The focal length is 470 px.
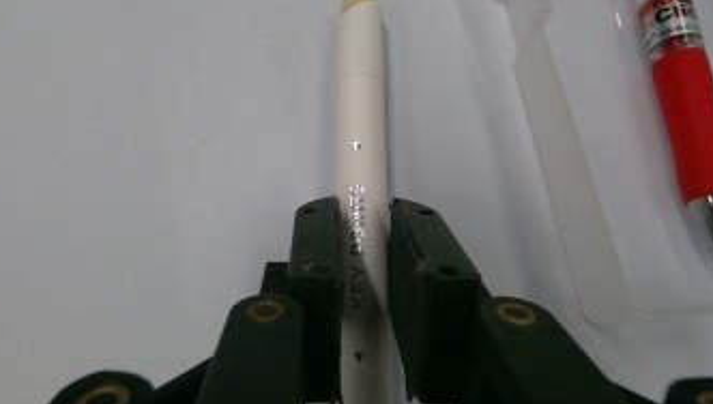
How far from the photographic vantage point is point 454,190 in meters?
0.122

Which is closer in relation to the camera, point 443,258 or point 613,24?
point 443,258

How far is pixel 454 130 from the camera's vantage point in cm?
12.8

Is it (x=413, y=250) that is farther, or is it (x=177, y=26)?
(x=177, y=26)

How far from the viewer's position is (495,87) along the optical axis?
13.2 centimetres

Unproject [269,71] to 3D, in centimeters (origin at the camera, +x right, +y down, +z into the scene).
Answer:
(-2.5, -3.8, 13.3)

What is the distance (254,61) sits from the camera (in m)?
0.134

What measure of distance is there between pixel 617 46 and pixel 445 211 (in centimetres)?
7.1

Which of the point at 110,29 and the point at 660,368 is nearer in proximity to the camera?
the point at 660,368

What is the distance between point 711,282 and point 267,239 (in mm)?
106

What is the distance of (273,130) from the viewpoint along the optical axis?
127mm

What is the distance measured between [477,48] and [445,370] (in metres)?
0.097

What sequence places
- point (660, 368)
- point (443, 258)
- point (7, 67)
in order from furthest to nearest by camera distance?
point (7, 67) > point (660, 368) > point (443, 258)

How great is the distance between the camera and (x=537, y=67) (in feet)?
0.442

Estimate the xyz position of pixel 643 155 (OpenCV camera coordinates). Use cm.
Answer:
(7.4, -1.2, 12.6)

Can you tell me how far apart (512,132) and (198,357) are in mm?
98

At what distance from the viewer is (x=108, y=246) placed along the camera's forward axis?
115mm

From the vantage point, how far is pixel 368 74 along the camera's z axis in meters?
0.104

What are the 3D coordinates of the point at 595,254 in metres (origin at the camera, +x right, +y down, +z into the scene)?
(0.057, 0.013, 0.117)

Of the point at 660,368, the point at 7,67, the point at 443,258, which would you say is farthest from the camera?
the point at 7,67

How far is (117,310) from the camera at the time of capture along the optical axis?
0.362 ft

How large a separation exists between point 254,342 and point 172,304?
0.061m

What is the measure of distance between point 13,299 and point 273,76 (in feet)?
0.295
